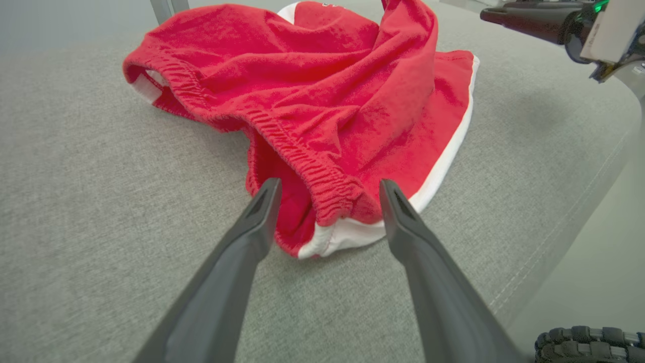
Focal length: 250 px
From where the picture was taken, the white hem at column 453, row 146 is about 0.18 m away.
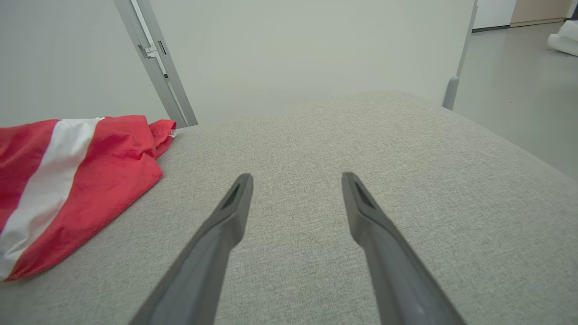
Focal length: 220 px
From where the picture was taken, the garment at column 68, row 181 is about 0.24 m away.
